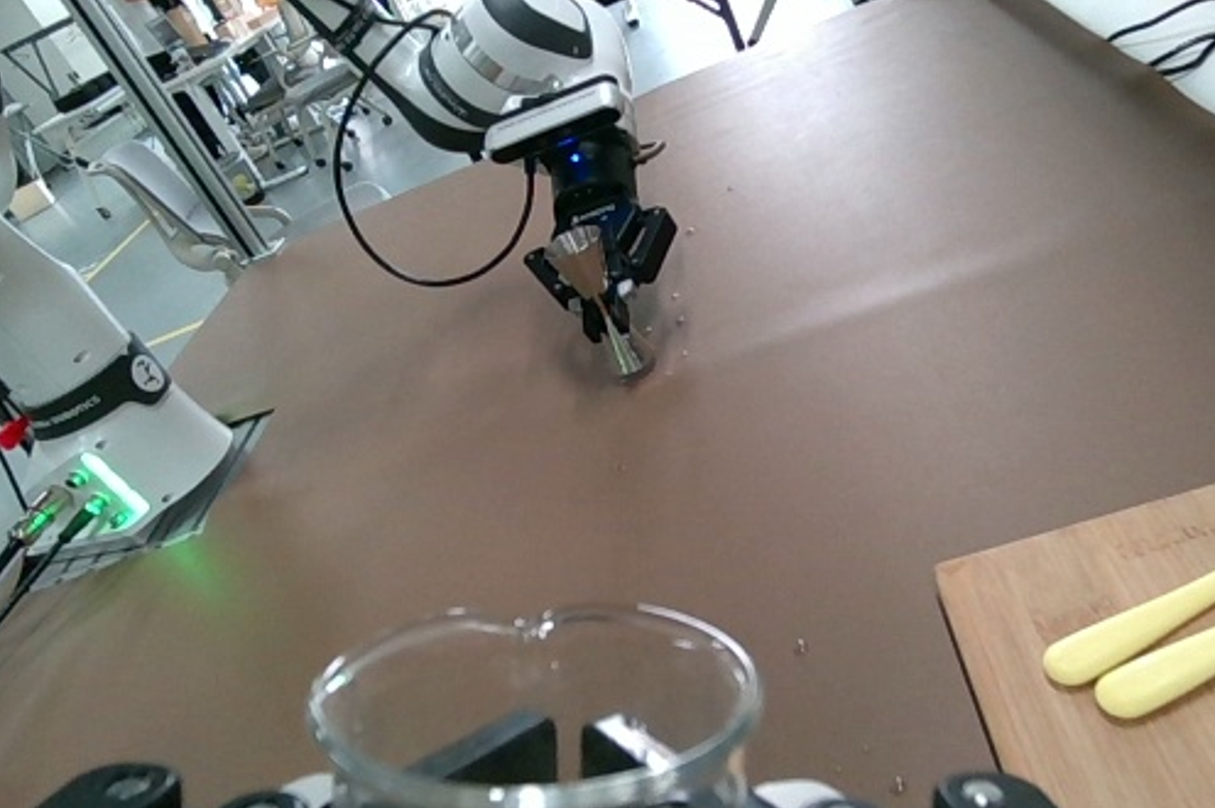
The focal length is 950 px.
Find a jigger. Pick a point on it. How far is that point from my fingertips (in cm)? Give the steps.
Where the fingertips would meet: pixel (580, 731), depth ≈ 16.4 cm
Jigger: pixel (591, 285), depth ≈ 73.8 cm
Forward = object depth - fingertip depth = 73.8 - 16.4 = 57.4 cm
Right of the fingertips ≈ -2.9 cm
Down from the fingertips ≈ -13.8 cm
Straight-line distance = √(forward² + right² + down²) = √(57.4² + (-2.9)² + (-13.8)²) = 59.1 cm
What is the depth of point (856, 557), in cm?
53.2
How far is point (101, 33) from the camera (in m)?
1.34
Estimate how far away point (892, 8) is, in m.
1.27
